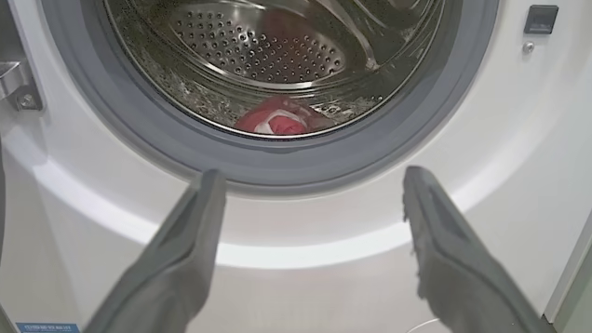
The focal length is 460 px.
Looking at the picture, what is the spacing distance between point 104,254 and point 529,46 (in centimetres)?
42.6

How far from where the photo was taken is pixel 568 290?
53.1cm

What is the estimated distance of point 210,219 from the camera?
0.097 m

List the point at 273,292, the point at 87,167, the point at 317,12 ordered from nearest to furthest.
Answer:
the point at 317,12 → the point at 87,167 → the point at 273,292

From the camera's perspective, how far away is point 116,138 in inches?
15.93

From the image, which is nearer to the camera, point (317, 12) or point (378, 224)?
point (317, 12)

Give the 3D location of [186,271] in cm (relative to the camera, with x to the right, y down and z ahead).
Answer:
(-1.9, 1.8, 8.5)

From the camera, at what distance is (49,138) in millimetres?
403

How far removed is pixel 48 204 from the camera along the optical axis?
0.427 m

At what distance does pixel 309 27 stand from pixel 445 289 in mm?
310

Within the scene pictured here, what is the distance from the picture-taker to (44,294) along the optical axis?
0.507m

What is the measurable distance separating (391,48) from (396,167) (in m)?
0.116

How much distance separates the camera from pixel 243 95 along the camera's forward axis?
40.4cm

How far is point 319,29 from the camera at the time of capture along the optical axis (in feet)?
1.192

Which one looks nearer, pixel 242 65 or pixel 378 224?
pixel 242 65

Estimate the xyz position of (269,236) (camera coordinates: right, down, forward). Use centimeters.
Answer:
(-2.7, 7.0, 47.5)

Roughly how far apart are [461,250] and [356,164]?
34.1 centimetres

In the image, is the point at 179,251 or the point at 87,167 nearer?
the point at 179,251

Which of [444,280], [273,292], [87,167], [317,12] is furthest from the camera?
[273,292]

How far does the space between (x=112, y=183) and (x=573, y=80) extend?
15.95 inches

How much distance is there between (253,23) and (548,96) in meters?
0.250

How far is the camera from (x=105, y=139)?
405mm

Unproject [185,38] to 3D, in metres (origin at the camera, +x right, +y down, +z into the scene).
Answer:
(-0.090, -0.104, 0.372)
